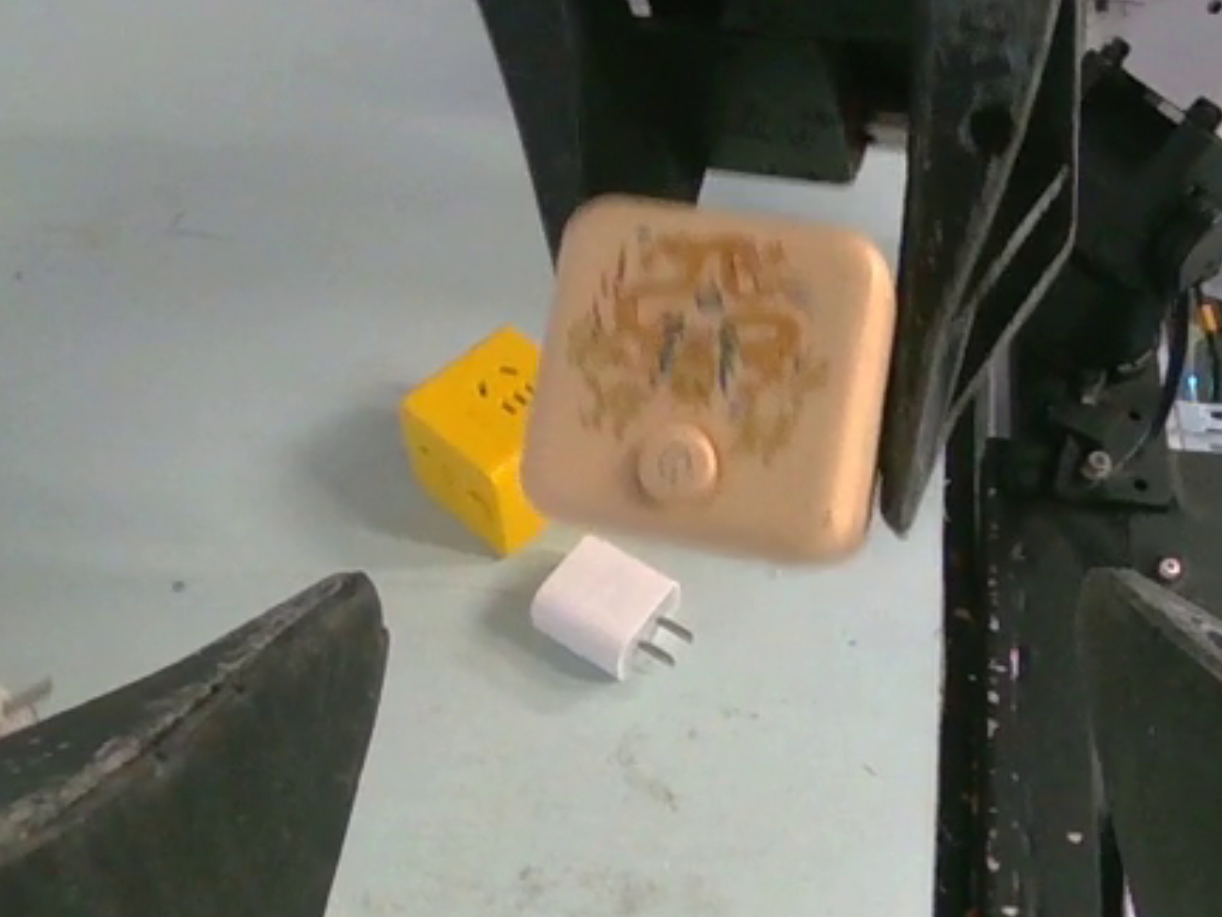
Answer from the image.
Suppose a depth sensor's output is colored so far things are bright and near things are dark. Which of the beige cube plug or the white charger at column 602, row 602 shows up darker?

the beige cube plug

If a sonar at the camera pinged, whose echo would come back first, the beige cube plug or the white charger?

the beige cube plug

